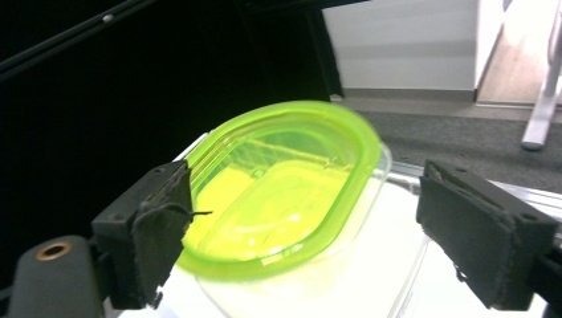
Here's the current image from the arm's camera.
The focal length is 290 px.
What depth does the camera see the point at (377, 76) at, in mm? 1705 millimeters
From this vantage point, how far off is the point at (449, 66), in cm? 141.2 centimeters
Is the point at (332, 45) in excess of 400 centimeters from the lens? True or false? False
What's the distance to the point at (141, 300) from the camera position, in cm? 7.3 centimeters
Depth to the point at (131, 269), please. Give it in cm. 7.0 centimeters
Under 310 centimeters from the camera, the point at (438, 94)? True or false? True
